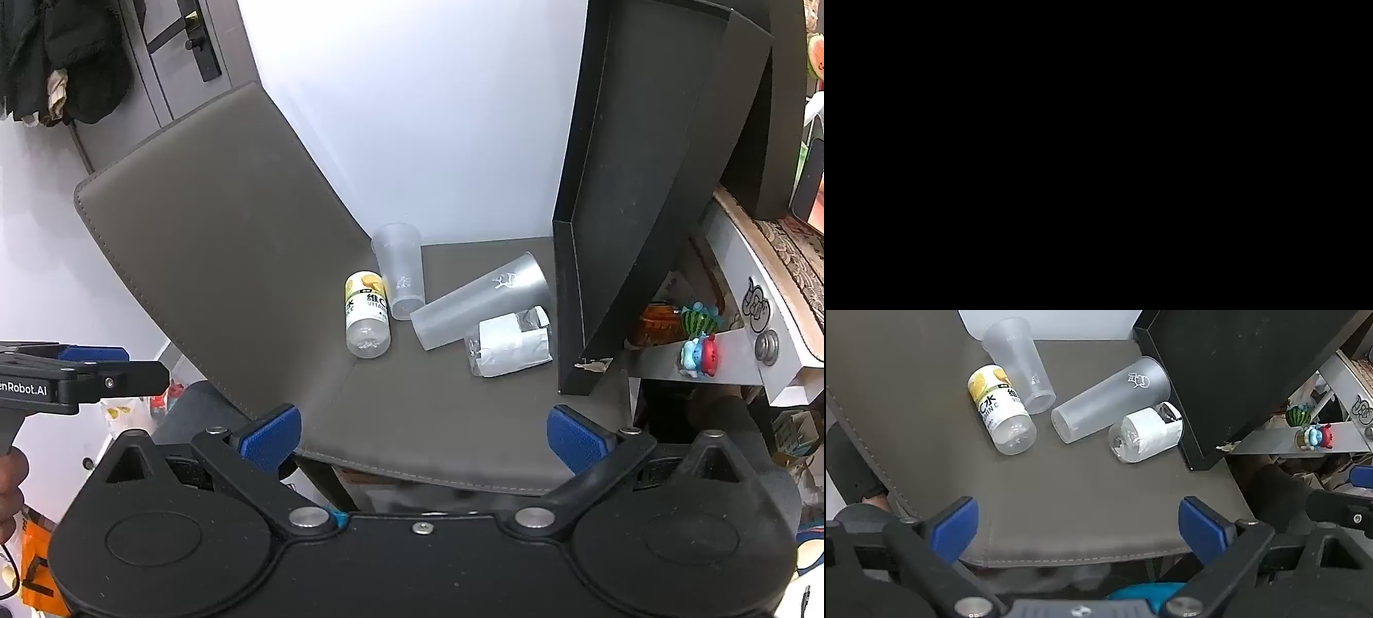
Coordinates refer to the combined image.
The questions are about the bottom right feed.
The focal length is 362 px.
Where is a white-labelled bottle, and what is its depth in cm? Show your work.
Position in the image: (1145, 431)
Edges: (1110, 448), (1181, 419)
Apparent span = √((1181 - 1110)² + (448 - 419)²) = 77 px
Actual span ≈ 11.4 cm
Depth = focal length × actual span / apparent span = 362 × 11.4 / 77 = 53.6 cm
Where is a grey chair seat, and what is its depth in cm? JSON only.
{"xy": [1083, 503], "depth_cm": 47.0}
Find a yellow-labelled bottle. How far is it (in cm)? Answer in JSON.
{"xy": [1000, 409], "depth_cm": 48.0}
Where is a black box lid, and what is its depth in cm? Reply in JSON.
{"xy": [1262, 310], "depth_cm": 46.7}
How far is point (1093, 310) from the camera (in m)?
0.688
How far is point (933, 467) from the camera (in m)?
0.361
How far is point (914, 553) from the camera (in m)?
0.077
